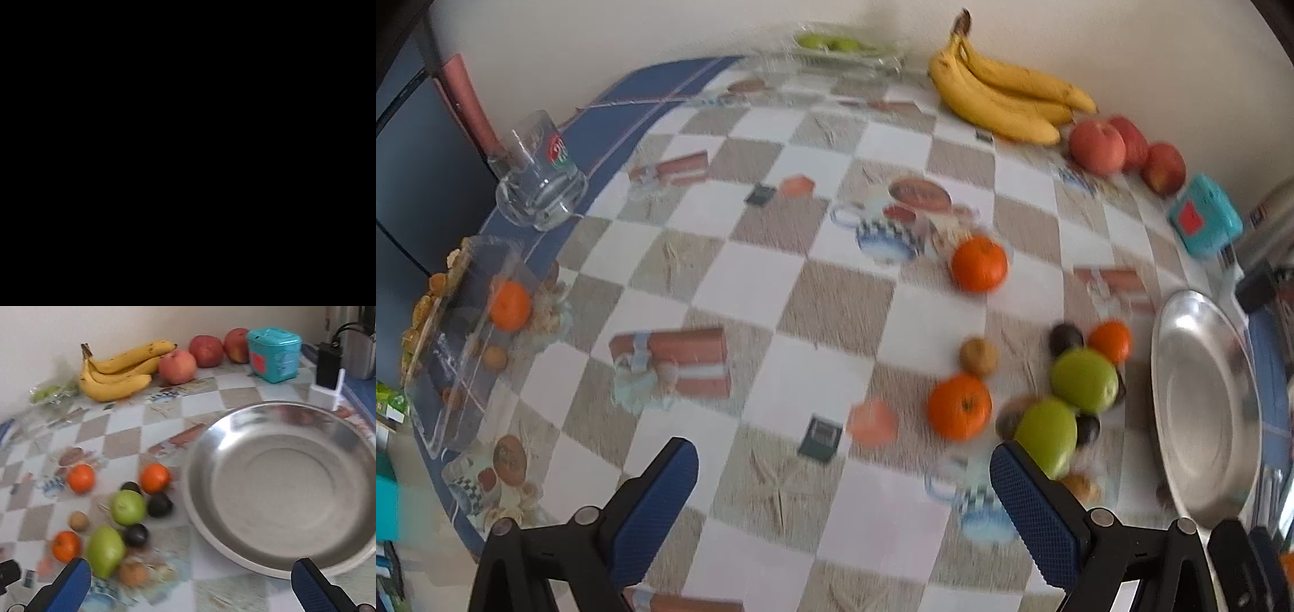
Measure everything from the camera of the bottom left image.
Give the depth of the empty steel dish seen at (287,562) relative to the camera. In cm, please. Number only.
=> 18.8
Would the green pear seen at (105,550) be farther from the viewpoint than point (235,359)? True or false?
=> False
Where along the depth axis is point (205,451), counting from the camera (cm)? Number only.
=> 28.4
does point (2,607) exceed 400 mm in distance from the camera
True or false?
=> False
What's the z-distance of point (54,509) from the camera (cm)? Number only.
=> 30.2
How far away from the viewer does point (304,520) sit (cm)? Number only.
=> 21.9
